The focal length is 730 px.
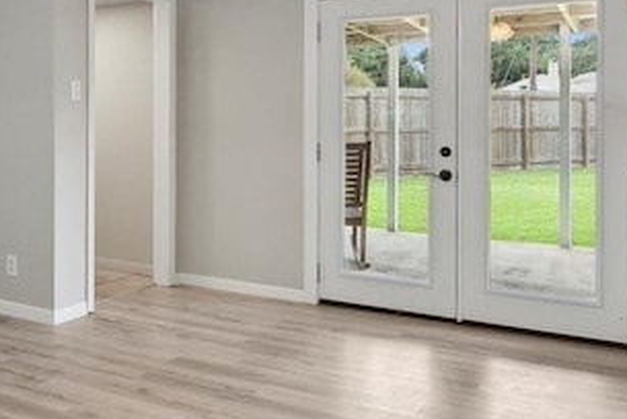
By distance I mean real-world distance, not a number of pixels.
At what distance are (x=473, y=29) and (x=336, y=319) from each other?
78.5 inches

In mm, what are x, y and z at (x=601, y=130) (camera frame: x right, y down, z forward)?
(1573, -460, 4351)

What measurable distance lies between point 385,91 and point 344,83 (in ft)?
0.96

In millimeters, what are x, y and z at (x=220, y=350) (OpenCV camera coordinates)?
(-523, 768, 4109)

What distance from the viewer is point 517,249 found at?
15.2ft

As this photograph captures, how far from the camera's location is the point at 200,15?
5326mm

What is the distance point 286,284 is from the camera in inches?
208

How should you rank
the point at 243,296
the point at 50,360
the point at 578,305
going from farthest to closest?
the point at 243,296
the point at 578,305
the point at 50,360

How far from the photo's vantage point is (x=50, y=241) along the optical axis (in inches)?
172

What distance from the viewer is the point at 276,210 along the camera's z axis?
5244 mm

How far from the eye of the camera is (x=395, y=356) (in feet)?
13.6

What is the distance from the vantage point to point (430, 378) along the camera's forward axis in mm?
3822

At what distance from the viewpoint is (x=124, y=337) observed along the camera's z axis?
4.25 meters

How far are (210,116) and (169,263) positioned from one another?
3.84 ft

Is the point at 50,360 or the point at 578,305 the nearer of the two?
the point at 50,360

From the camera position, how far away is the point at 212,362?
3903mm

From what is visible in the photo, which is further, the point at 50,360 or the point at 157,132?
the point at 157,132

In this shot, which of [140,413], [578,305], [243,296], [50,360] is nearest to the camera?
[140,413]

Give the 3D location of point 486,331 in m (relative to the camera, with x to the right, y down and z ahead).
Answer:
(0.99, 0.71, 4.68)

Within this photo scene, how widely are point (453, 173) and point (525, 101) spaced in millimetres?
599

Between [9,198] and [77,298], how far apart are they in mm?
784

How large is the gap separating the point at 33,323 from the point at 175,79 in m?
2.06

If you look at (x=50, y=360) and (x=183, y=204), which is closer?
(x=50, y=360)
